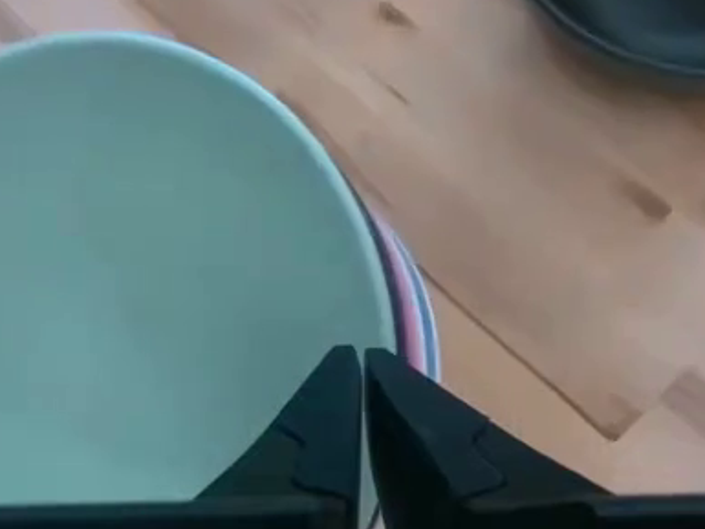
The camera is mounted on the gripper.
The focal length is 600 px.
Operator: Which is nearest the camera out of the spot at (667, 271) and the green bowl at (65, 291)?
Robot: green bowl at (65, 291)
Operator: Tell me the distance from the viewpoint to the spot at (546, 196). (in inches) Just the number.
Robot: 10.2
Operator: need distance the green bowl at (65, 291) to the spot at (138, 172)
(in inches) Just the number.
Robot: 1.7
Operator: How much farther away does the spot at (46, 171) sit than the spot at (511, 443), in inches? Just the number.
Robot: 3.1
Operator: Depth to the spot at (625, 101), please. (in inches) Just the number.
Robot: 10.2
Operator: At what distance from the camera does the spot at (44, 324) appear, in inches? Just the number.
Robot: 6.5
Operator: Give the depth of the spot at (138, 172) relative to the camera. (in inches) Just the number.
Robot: 5.9
